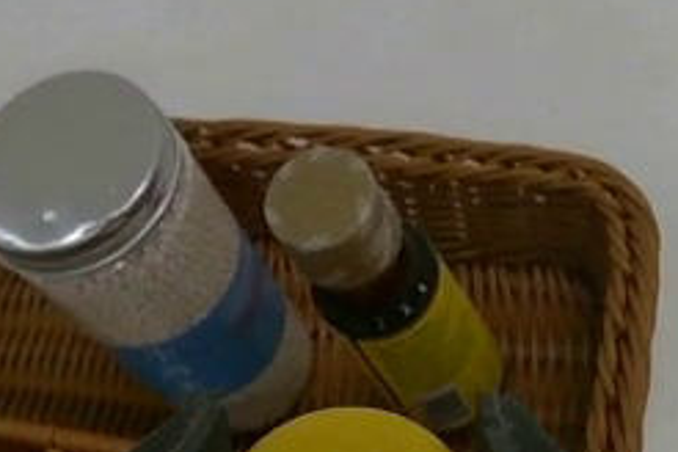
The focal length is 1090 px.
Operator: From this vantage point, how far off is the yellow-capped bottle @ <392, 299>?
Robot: The yellow-capped bottle @ <392, 299> is at a depth of 29.2 centimetres.
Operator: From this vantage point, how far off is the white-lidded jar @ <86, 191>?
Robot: The white-lidded jar @ <86, 191> is at a depth of 28.1 centimetres.
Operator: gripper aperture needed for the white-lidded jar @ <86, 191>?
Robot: Measured across, the white-lidded jar @ <86, 191> comes to 5.3 centimetres.
